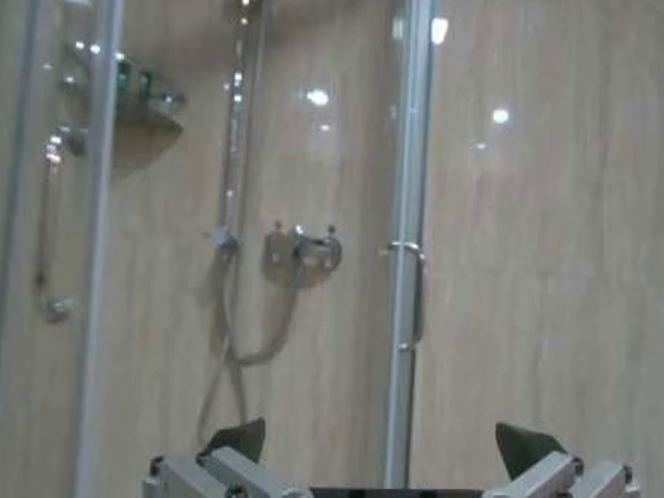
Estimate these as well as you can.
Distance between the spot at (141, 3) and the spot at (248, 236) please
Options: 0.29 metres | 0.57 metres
0.57 metres

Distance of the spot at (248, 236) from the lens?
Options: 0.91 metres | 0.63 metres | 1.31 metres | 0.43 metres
1.31 metres

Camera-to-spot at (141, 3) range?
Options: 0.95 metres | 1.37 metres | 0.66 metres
1.37 metres

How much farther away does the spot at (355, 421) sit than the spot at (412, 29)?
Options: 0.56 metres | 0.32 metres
0.32 metres

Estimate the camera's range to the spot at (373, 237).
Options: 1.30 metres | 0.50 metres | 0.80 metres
1.30 metres

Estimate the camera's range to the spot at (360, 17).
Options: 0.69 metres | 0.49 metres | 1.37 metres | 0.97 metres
1.37 metres

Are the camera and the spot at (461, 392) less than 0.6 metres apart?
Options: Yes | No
No

